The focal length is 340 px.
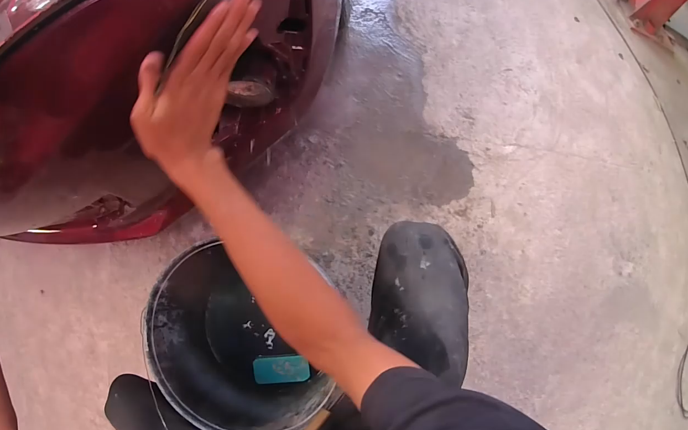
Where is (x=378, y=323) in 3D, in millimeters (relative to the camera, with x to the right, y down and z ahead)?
(52, 157, 477)

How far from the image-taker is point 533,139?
0.831 meters

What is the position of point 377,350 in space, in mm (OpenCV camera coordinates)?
(33, 125, 298)

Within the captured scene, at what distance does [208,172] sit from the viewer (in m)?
0.328

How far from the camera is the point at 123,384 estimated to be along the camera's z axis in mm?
414

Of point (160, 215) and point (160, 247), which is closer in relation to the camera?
point (160, 215)

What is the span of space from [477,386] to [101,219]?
36.90 inches

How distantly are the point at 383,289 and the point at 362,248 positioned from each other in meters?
0.288

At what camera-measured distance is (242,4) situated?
25.8 cm

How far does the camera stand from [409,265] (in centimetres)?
46.9

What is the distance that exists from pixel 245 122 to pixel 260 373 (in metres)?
0.463

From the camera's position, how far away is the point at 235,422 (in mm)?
440

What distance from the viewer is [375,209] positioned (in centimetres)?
79.8

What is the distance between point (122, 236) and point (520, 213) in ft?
3.057

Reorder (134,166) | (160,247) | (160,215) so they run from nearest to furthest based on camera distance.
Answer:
(134,166) → (160,215) → (160,247)

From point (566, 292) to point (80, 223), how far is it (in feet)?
3.888

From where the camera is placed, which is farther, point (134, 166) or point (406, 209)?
point (406, 209)

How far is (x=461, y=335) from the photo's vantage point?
450 millimetres

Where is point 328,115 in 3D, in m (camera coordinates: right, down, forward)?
(-0.036, -0.258, 0.855)

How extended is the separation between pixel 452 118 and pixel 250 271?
69.8cm

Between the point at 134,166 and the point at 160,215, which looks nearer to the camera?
the point at 134,166

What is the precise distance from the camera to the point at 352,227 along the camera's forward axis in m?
0.788

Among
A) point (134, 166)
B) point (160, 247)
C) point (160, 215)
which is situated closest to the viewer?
point (134, 166)
